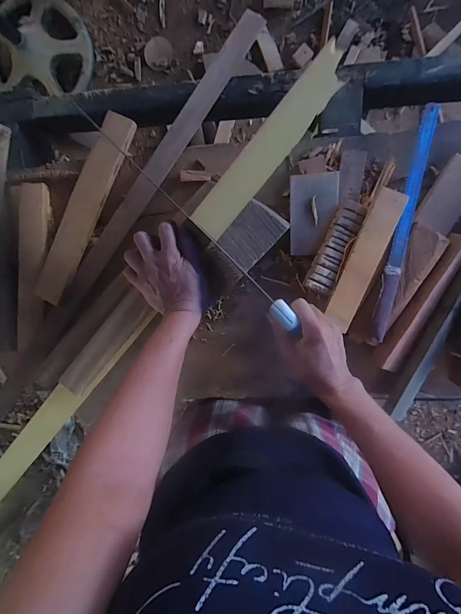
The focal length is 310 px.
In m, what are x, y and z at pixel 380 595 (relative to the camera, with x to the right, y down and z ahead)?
(0.085, 0.163, 0.176)

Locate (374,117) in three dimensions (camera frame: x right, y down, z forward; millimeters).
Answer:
(472, -623, 1018)

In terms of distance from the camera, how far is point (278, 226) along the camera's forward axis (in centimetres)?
41.1

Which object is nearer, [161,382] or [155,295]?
[161,382]

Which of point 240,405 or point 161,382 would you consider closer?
point 161,382

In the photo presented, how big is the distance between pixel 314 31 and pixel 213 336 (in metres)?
1.111

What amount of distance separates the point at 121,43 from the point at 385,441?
55.85 inches

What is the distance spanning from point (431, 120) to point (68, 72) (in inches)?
48.16

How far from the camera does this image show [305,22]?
3.333ft

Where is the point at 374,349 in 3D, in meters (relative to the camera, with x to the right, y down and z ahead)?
(0.221, 0.065, 0.475)

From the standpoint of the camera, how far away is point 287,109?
1.237 ft

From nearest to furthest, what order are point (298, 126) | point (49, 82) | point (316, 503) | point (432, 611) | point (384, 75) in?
1. point (432, 611)
2. point (316, 503)
3. point (298, 126)
4. point (384, 75)
5. point (49, 82)

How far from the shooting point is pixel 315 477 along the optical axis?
33.7 centimetres

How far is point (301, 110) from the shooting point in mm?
377

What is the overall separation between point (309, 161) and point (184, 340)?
31.6cm

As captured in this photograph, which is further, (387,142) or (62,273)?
(62,273)

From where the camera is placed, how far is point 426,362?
45.8cm

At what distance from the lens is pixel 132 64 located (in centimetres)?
109.5

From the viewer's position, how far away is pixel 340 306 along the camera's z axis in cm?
44.6

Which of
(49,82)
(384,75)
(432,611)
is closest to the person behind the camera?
(432,611)

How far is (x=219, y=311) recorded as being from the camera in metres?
0.527

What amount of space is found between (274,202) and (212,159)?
11.9 cm

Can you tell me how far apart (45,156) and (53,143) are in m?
0.033
